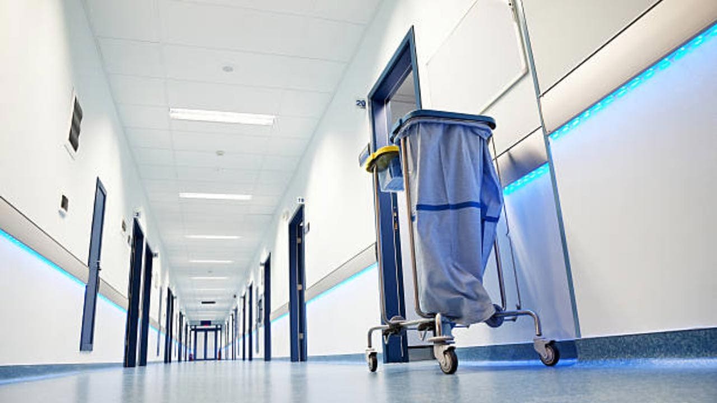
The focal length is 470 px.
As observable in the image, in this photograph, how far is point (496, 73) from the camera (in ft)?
8.43

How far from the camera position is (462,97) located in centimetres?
294

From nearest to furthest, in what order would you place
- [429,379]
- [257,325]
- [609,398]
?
1. [609,398]
2. [429,379]
3. [257,325]

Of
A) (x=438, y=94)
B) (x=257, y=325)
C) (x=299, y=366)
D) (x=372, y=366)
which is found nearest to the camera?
(x=372, y=366)

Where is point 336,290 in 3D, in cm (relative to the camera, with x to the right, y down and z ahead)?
(-26, 106, 561)

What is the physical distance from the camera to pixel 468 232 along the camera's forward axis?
2.05 meters

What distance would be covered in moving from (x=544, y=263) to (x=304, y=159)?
5693mm

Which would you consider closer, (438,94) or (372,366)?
(372,366)

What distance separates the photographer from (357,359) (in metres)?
4.70

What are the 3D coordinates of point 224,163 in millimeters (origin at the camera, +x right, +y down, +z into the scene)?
(-2182, -618, 7680)

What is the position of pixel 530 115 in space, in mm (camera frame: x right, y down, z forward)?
(841, -422, 2295)

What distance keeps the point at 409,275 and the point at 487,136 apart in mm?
2117

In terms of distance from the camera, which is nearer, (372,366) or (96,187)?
(372,366)

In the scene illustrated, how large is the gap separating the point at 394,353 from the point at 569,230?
2289 mm

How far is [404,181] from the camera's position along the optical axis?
2205mm

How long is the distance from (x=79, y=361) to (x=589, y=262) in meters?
4.67

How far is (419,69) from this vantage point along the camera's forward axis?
3.56 m

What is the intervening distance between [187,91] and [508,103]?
422 centimetres

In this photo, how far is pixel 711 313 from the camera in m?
1.38

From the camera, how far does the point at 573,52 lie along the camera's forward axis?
1967 millimetres

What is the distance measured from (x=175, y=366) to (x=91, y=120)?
3277mm

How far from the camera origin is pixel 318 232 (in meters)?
6.54

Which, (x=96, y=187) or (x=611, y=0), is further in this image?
(x=96, y=187)
